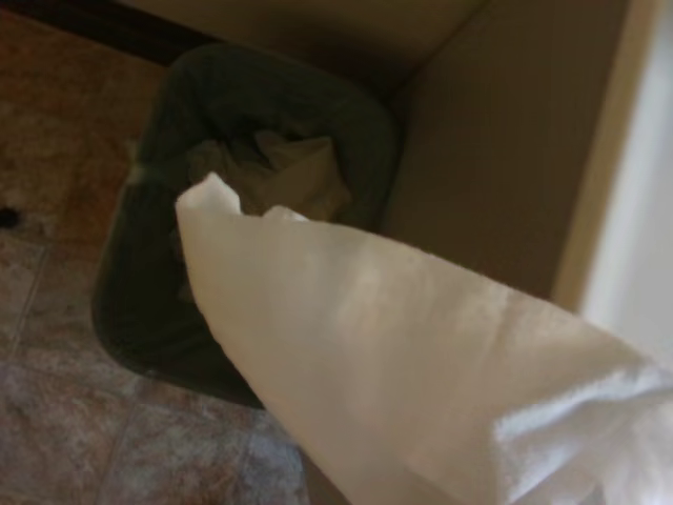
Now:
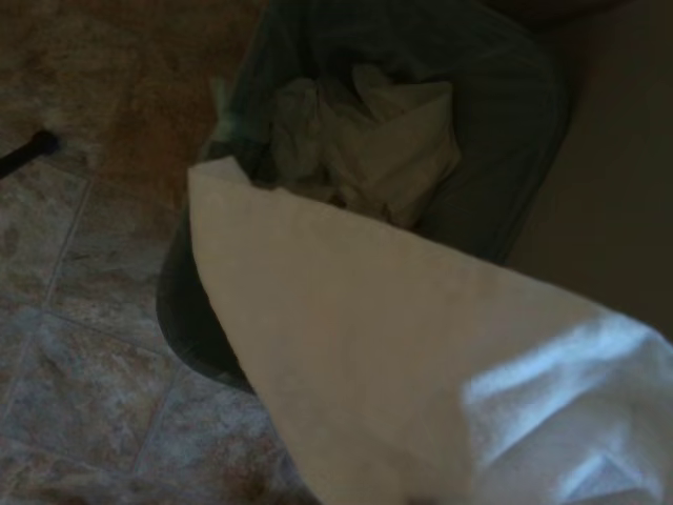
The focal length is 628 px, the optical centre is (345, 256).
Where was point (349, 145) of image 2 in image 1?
[253, 191]
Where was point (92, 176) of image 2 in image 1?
[48, 242]
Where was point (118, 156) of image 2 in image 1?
[70, 224]
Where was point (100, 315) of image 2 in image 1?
[60, 363]
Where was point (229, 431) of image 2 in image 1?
[183, 463]
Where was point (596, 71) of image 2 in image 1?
[413, 112]
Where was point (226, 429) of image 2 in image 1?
[180, 461]
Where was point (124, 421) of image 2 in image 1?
[85, 459]
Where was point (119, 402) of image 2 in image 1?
[80, 441]
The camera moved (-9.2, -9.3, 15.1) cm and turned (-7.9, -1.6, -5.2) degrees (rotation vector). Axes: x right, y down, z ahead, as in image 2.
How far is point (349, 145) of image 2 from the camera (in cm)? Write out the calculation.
Match in image 1: (253, 191)
Lens distortion: small
With the camera's turn undone = (253, 191) rotated by (7.9, 1.6, 5.2) degrees = (279, 95)
Shift in x = 279 − 349 = -70 px
Pixels from centre = 279 − 345 = -66 px
Depth = (focal length × move right − pixels from centre × move ahead) ÷ shift = (628 × (-9.2) − (-66) × 15.1) ÷ (-70) = (-5777.6 − (-996.6)) ÷ (-70) = -4781 ÷ (-70) = 68.3 cm
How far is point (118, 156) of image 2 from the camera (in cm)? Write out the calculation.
Match in image 1: (70, 224)
Lens distortion: small
With the camera's turn undone = (70, 224) rotated by (7.9, 1.6, 5.2) degrees = (94, 113)
Shift in y = 113 − 156 = -43 px
Pixels from centre = 113 − 256 = -143 px
Depth = (focal length × move down − pixels from centre × move ahead) ÷ shift = (628 × (-9.3) − (-143) × 15.1) ÷ (-43) = (-5840.4 − (-2159.3)) ÷ (-43) = -3681.1 ÷ (-43) = 85.6 cm
